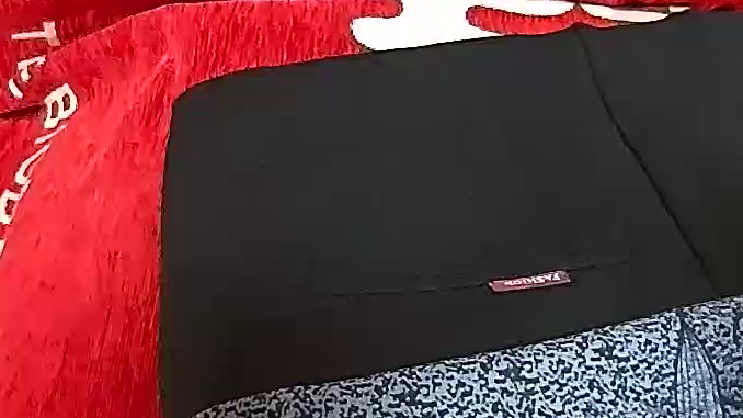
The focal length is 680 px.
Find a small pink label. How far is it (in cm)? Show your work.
Pixel: (551, 277)
Edge pixels: (490, 288), (570, 275)
Span in pixels = √((570 - 490)² + (288 - 275)²) = 81 px
Physical span ≈ 2.3 cm
Distance from the camera = focal length × physical span / span in pixels = 680 × 2.3 / 81 = 19.3 cm
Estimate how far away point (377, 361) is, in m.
0.162
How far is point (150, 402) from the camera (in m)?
0.232
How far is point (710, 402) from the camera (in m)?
0.161
